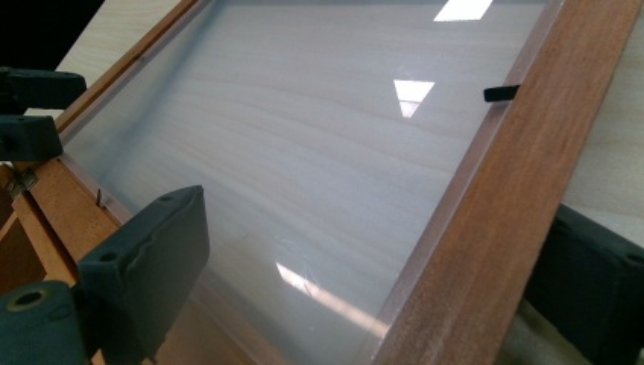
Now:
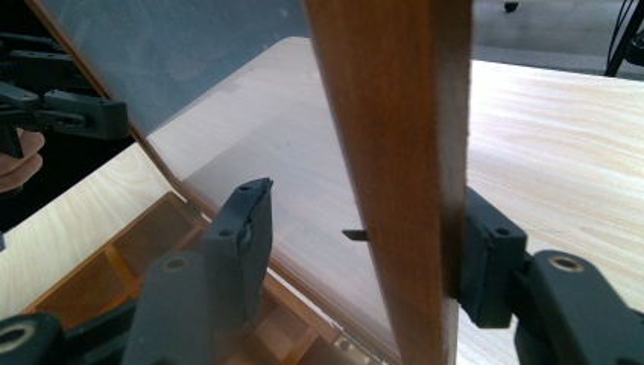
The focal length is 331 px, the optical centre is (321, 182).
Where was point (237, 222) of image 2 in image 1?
on the gripper
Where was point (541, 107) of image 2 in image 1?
out of view
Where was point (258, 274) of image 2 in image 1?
on the gripper
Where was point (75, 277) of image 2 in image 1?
out of view
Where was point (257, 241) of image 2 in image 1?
on the gripper
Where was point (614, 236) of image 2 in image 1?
out of view
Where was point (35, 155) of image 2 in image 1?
out of view
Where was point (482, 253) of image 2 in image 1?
on the gripper
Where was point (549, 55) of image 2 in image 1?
out of view
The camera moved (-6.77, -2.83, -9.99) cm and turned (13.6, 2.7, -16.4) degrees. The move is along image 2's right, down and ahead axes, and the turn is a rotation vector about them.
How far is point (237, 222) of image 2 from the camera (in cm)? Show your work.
Same point in image 1: it moves with the camera, so can't triangulate
Depth by eye ≈ 7.6 cm
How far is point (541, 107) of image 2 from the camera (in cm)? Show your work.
Same point in image 1: out of view, so can't triangulate
Depth by eye ≈ 30.6 cm
